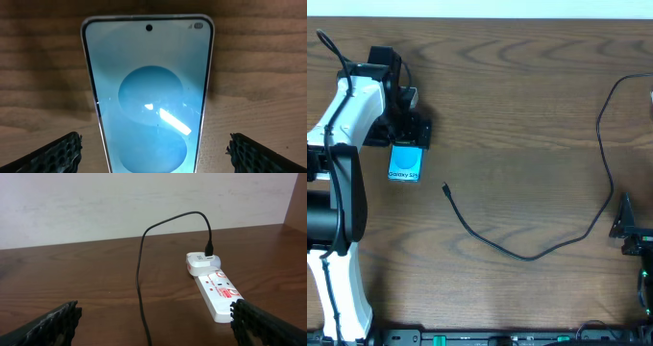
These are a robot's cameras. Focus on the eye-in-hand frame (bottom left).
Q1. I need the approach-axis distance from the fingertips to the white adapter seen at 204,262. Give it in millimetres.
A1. About 226 mm.

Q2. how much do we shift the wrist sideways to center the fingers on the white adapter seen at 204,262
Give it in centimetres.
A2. My estimate is 11 cm right.

